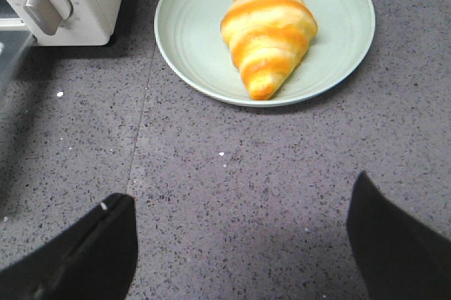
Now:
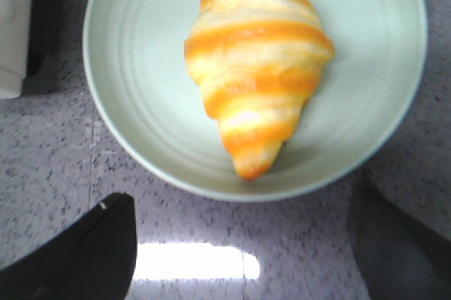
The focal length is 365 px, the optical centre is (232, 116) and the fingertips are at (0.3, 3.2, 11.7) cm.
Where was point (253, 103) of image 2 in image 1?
[265, 44]
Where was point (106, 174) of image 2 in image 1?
[155, 105]
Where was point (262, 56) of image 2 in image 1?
[273, 14]
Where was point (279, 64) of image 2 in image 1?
[283, 21]
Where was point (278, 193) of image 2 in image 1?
[280, 101]
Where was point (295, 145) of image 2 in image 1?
[291, 90]
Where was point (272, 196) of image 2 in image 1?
[275, 102]
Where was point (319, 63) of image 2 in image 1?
[307, 29]
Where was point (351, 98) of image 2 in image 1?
[329, 63]
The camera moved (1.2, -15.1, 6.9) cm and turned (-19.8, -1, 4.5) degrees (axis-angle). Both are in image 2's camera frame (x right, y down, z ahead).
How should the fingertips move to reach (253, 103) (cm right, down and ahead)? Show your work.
In image 1: (265, 44)
Lens distortion: small
Corrected for the turn = (265, 44) rotated by (19.8, 1, -4.5) degrees = (265, -106)
Disparity in y = -106 - 103 = -209 px
Pixels from centre = -106 - 116 = -222 px
Depth = (focal length * move down - pixels from centre * move ahead) / disparity = (365 * (-15.1) - (-222) * 6.9) / (-209) = (-5511.5 - (-1531.8)) / (-209) = -3979.7 / (-209) = 19.0 cm
Right of the camera = (x - centre x) * depth / focal length = (253 - 232) * 19.0 / 365 = 1.1 cm
Down from the camera = (y - centre y) * depth / focal length = (103 - 116) * 19.0 / 365 = -0.7 cm
Offset = (right, down, depth) - fingertips = (1.1, -0.7, 19.0) - (0.3, 3.2, 11.7) = (0.8, -3.9, 7.3) cm
Between the fingers? no
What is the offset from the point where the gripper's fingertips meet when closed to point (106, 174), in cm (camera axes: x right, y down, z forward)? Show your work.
In image 1: (155, 105)
Lens distortion: small
Corrected for the turn = (155, 105) rotated by (19.8, 1, -4.5) degrees = (151, -21)
Disparity in y = -21 - 174 = -195 px
Pixels from centre = -21 - 116 = -137 px
Depth = (focal length * move down - pixels from centre * move ahead) / disparity = (365 * (-15.1) - (-137) * 6.9) / (-195) = (-5511.5 - (-945.3)) / (-195) = -4566.2 / (-195) = 23.4 cm
Right of the camera = (x - centre x) * depth / focal length = (106 - 232) * 23.4 / 365 = -8.1 cm
Down from the camera = (y - centre y) * depth / focal length = (174 - 116) * 23.4 / 365 = 3.7 cm
Offset = (right, down, depth) - fingertips = (-8.1, 3.7, 23.4) - (0.3, 3.2, 11.7) = (-8.4, 0.5, 11.7) cm
Between the fingers? no
